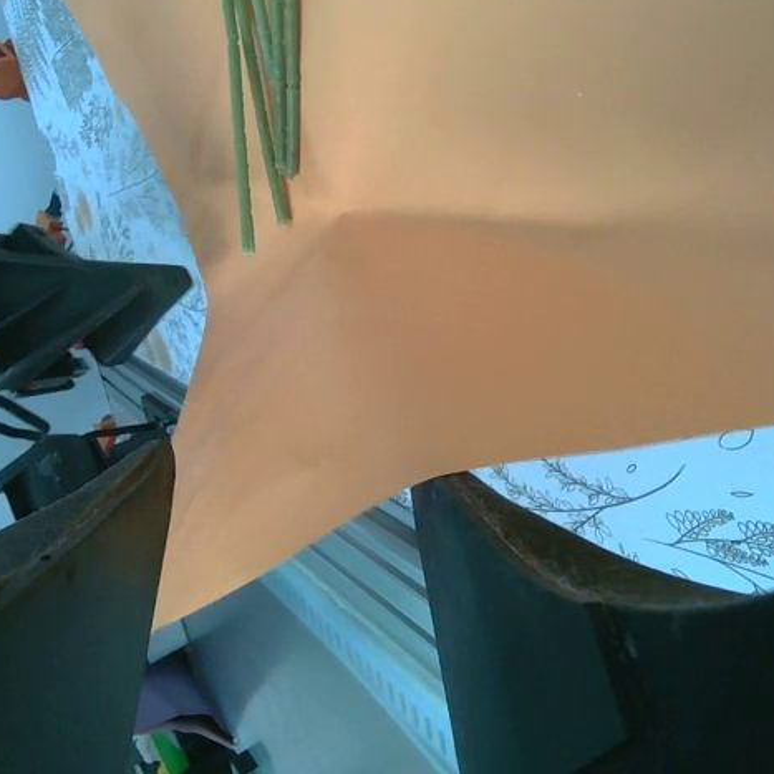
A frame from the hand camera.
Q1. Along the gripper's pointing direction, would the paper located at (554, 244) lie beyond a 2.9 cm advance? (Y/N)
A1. Y

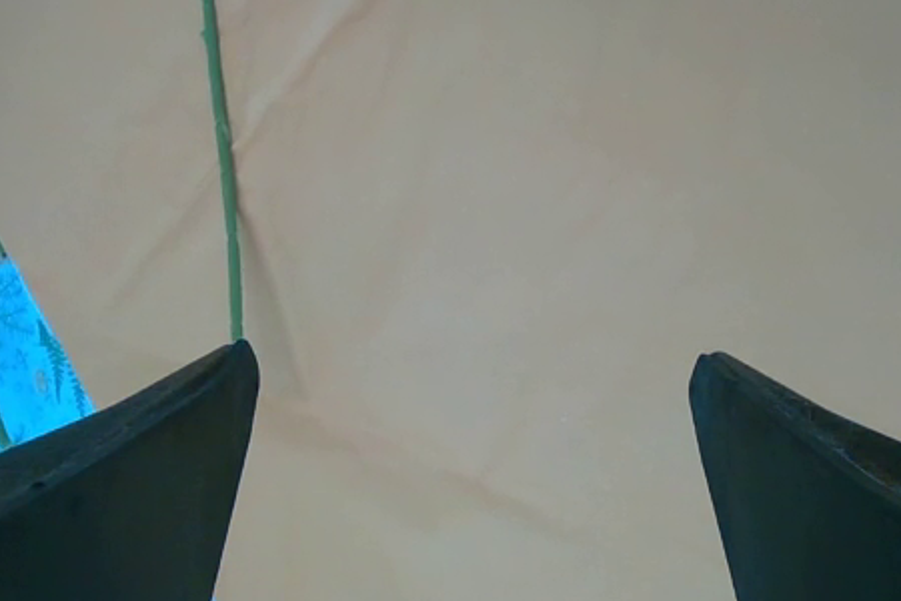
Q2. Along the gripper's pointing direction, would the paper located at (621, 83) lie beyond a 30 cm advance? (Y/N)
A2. N

